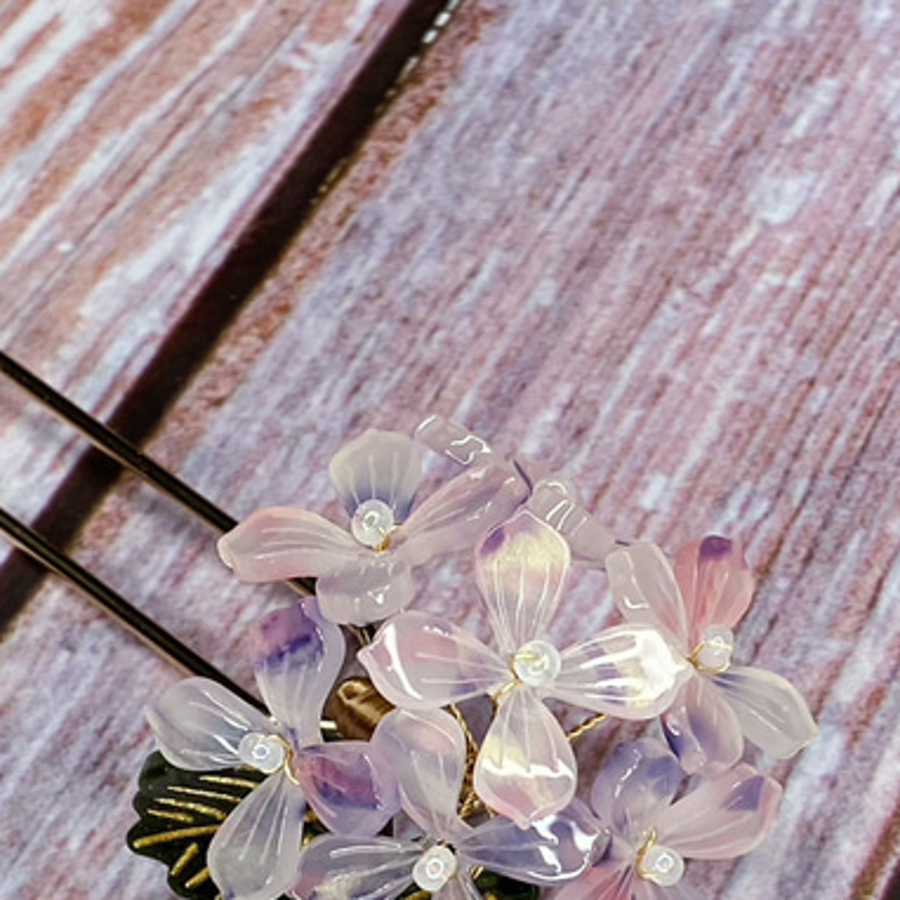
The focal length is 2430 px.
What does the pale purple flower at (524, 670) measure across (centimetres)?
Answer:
About 2.7 centimetres across.
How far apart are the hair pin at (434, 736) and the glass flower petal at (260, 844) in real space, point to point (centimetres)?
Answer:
The distance is about 2.1 centimetres.
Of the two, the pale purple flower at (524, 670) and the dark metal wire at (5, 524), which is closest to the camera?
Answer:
The pale purple flower is nearer the lens.
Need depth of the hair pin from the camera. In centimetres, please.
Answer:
24.3 centimetres or so.
